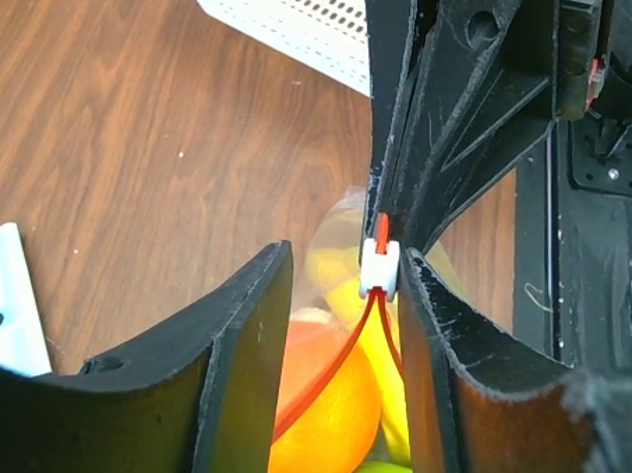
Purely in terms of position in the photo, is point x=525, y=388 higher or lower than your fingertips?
lower
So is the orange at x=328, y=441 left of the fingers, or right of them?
left
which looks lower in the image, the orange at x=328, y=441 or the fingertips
the orange at x=328, y=441
